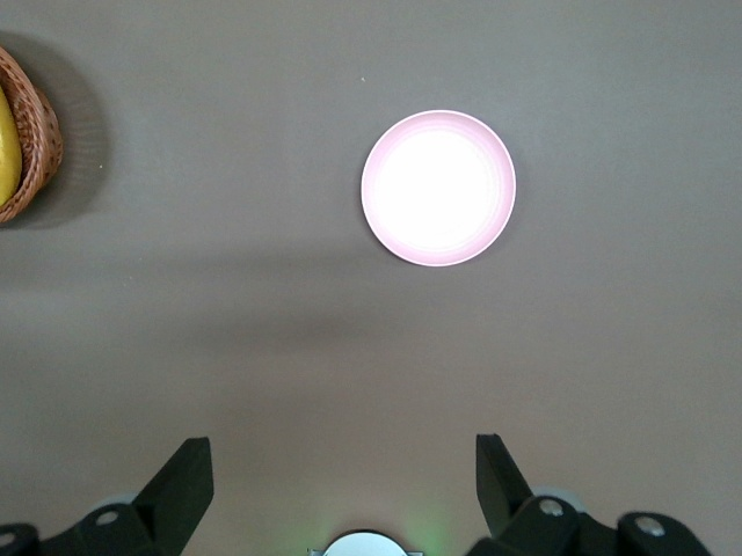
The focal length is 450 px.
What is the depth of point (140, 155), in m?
0.603
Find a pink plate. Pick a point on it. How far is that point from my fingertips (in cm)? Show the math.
Where the fingertips would meet: at (344, 443), depth: about 16.4 cm
Pink plate: at (438, 173), depth: about 58.2 cm
Ahead = object depth - fingertip depth = 58.2 - 16.4 = 41.8 cm
Right of the fingertips: about 9.5 cm
Down from the fingertips: about -19.8 cm
Total distance = sqrt(ahead^2 + right^2 + down^2) = sqrt(41.8^2 + 9.5^2 + (-19.8)^2) = 47.2 cm
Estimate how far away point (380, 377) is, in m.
0.653
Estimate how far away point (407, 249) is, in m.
0.598
